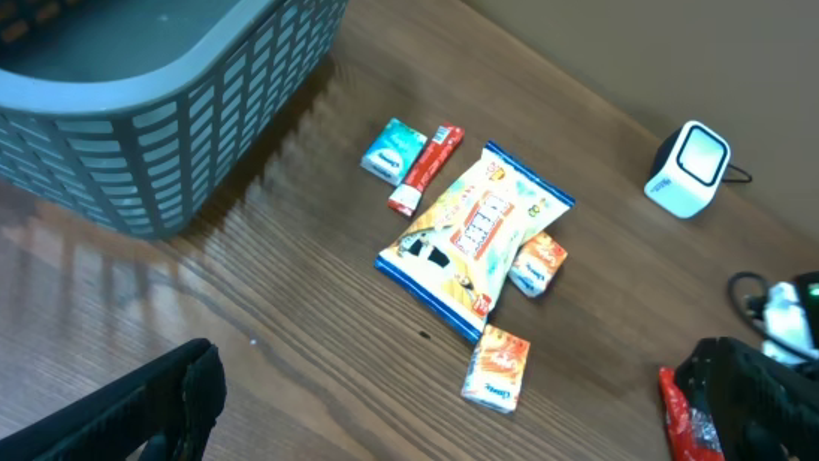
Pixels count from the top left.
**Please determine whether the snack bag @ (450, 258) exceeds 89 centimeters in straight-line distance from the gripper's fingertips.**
no

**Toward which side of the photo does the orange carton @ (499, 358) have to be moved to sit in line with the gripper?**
left

